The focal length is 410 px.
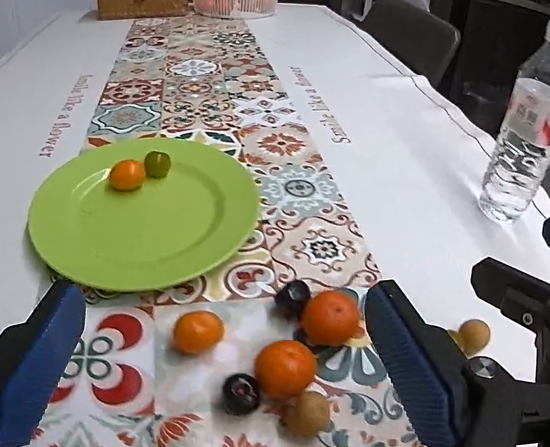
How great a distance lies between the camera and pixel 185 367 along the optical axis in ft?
0.873

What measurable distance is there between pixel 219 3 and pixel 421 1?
1395 mm

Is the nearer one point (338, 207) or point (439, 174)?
point (338, 207)

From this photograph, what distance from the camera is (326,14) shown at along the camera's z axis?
1082 millimetres

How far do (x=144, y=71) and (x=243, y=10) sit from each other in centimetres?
44.5

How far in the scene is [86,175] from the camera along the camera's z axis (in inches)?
15.39

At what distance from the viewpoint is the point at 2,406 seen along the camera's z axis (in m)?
0.061

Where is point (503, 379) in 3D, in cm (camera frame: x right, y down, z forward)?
(5.0, 3.5, 7.5)

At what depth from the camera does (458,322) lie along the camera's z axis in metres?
0.312

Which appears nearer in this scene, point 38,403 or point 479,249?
point 38,403

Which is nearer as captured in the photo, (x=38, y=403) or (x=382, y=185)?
(x=38, y=403)

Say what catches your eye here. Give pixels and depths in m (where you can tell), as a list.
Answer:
- clear water bottle (526, 136)
- brownish fruit (304, 413): 0.226 m
- green fruit (157, 163): 0.399 m
- small orange fruit (127, 175): 0.380 m
- green plate (203, 249): 0.332 m

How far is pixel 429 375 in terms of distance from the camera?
8.2 centimetres

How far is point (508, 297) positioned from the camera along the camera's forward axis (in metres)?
0.136

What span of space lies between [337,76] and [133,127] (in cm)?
38.4

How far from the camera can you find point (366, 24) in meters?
0.955

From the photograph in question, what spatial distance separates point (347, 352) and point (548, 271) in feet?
0.823

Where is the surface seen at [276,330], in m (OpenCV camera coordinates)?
(0.003, 0.080, 0.297)
